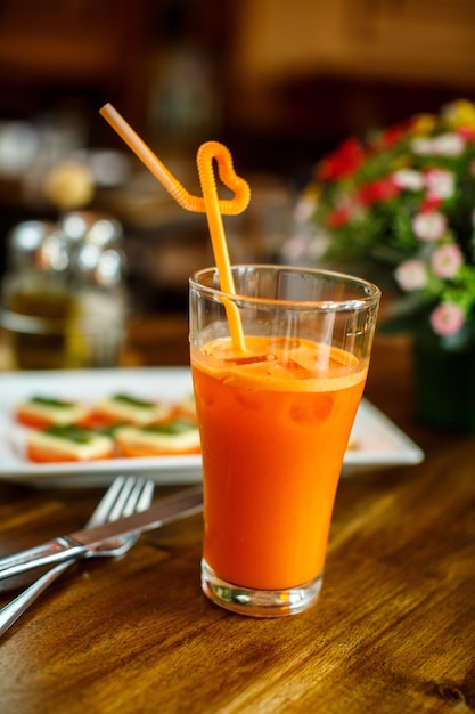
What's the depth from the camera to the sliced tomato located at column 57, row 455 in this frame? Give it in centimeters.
71.9 cm from the camera.
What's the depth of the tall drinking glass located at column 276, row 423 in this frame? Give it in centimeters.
56.2 cm from the camera.
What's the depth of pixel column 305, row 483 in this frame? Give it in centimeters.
58.1 cm from the camera.
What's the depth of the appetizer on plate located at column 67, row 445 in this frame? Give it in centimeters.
71.8 cm from the camera.
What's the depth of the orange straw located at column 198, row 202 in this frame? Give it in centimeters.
56.0 cm from the camera.
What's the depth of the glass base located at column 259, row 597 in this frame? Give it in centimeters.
58.6 cm from the camera.
